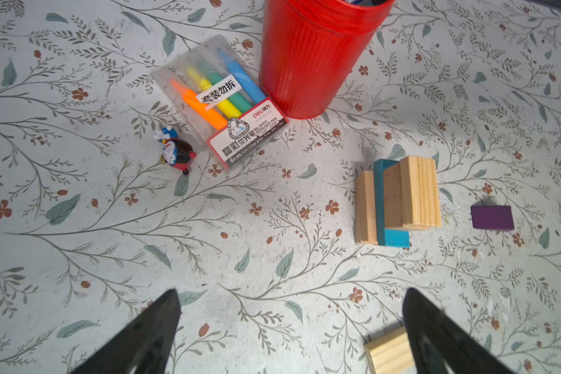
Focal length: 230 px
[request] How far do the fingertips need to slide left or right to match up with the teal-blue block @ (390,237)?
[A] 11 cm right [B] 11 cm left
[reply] [A]
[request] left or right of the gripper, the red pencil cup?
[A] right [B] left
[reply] [A]
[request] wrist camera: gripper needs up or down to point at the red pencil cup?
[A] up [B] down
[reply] [A]
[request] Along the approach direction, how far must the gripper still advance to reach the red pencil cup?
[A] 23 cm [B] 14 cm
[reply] [B]
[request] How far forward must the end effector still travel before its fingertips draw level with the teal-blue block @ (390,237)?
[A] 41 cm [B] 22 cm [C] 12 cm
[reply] [C]
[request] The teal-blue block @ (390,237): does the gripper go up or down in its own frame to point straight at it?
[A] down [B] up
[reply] [A]
